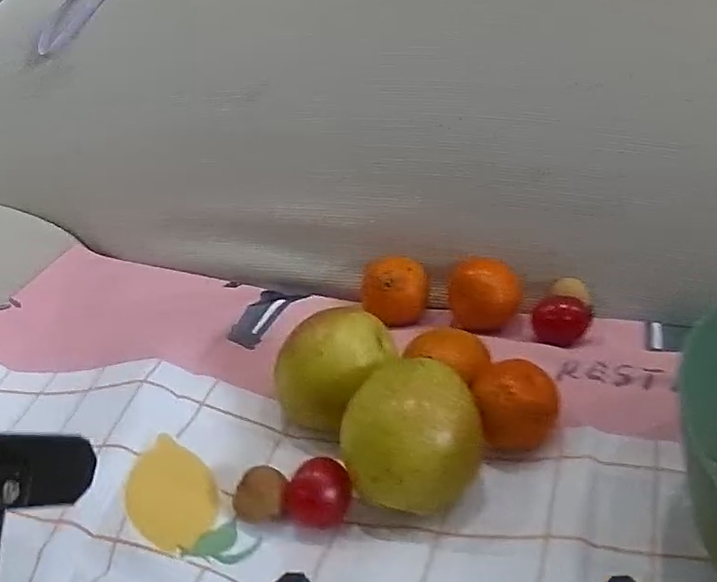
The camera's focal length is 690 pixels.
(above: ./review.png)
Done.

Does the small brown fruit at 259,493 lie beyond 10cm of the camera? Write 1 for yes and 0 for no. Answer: 1
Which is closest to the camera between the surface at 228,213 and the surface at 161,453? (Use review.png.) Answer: the surface at 161,453
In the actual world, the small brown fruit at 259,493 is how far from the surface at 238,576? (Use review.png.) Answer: 4.1cm
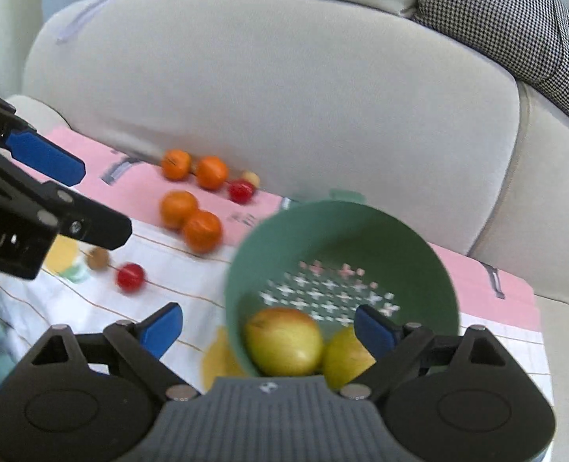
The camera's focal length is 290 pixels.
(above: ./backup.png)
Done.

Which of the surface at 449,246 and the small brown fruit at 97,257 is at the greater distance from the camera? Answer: the surface at 449,246
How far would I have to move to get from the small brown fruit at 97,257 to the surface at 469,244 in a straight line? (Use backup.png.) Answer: 50.2cm
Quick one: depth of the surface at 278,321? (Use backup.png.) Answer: 22.2cm
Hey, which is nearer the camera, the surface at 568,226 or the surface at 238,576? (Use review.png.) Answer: the surface at 238,576
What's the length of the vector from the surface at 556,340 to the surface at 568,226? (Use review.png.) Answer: 7.5cm
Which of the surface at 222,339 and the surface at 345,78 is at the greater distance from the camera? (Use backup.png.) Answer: the surface at 345,78
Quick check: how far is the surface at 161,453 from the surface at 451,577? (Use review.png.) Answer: 16.3cm
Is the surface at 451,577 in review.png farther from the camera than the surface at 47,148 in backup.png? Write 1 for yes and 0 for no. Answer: 1
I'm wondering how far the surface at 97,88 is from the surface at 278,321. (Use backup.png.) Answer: 48.1cm
